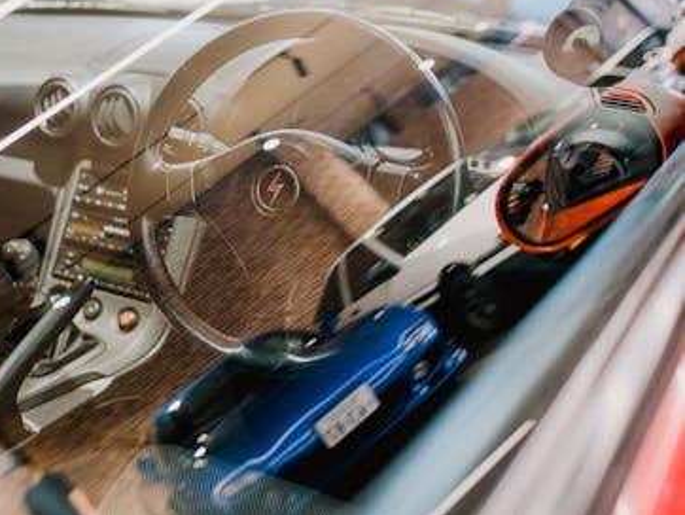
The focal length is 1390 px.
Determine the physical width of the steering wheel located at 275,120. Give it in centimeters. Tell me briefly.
37 centimetres
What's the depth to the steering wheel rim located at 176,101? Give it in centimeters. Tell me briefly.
Roughly 162 centimetres.
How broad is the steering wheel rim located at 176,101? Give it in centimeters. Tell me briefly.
36 centimetres wide.
